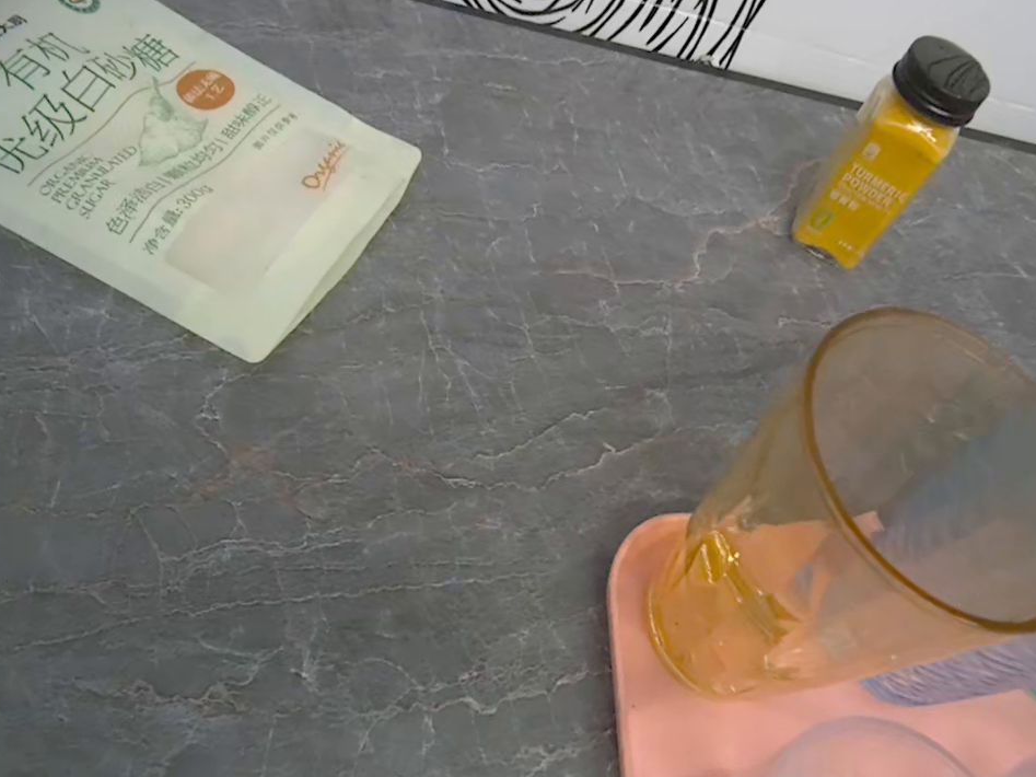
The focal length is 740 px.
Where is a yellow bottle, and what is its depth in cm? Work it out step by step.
Location: (929, 95)
Edges: (853, 128), (928, 178)
Apparent size = sqrt((928 - 853)^2 + (178 - 128)^2) = 90 px
Actual size: about 4.3 cm
Depth = focal length * actual size / apparent size = 740 * 4.3 / 90 = 35.4 cm
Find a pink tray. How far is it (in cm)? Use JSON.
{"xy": [688, 739], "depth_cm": 27.5}
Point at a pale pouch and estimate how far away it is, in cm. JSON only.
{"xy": [112, 132], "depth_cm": 31.7}
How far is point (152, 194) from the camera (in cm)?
30.4
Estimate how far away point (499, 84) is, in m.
0.416
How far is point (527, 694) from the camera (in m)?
0.270
